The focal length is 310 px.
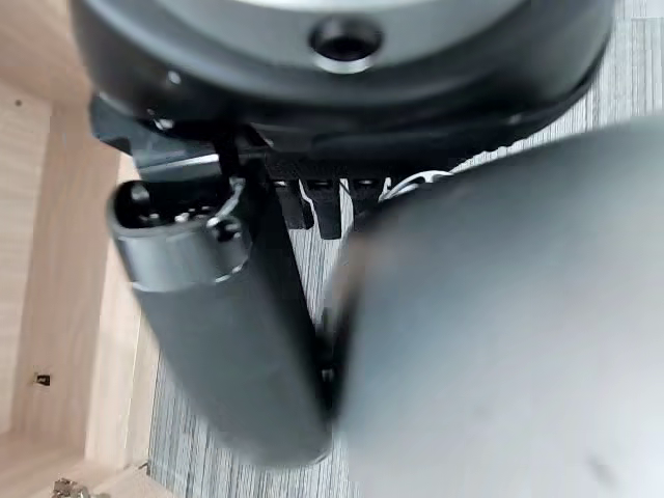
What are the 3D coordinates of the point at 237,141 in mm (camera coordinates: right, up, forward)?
(-18, 23, 61)

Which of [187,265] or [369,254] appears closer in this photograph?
[187,265]

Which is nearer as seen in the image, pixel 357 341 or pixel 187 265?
pixel 187 265

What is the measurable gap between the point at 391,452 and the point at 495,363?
30 millimetres

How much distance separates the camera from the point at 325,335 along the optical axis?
85 mm

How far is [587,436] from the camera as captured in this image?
0.05 meters

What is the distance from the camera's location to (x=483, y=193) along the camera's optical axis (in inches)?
2.33

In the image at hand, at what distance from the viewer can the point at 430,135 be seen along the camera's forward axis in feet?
0.20

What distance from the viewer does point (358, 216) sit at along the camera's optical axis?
8.7 centimetres

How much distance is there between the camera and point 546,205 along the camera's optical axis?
0.05 meters

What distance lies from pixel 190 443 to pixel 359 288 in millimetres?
762

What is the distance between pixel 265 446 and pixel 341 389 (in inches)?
0.95

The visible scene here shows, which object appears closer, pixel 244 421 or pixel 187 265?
pixel 187 265

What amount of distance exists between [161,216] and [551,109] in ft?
0.26

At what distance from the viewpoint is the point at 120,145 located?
2.31 inches

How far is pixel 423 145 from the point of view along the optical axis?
0.210 ft

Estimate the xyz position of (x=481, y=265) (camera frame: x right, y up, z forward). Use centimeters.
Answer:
(2.7, -0.1, 5.7)

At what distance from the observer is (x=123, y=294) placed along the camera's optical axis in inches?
24.44

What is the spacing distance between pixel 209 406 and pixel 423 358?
5.0cm

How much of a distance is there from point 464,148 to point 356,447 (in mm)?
71

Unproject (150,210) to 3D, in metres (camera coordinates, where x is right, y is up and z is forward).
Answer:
(-0.035, 0.010, 0.061)
